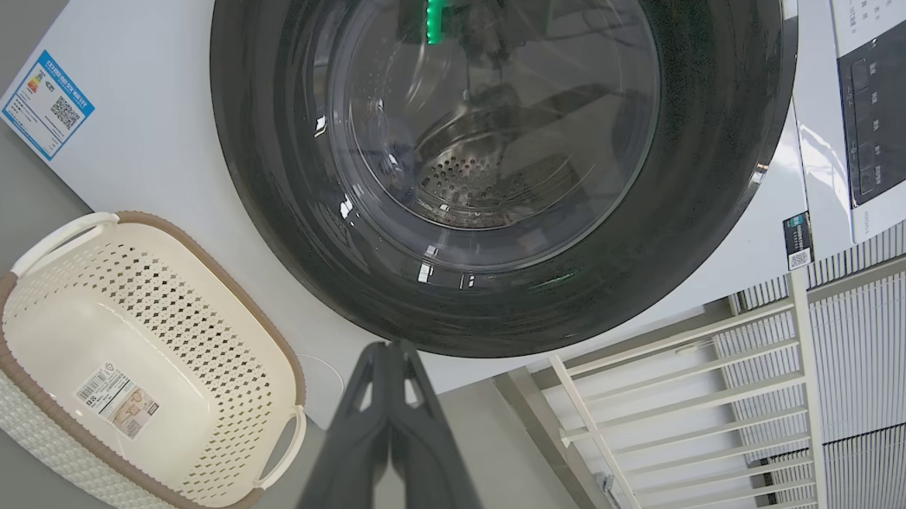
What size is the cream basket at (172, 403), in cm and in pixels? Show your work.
Physical size ≈ 27.9 cm
Opposite edges: (17, 261), (266, 488)
Size in pixels = √((266 - 17)² + (488 - 261)²) = 337 px
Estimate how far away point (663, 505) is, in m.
1.68
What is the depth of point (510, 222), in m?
0.42
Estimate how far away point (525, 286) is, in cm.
42.1
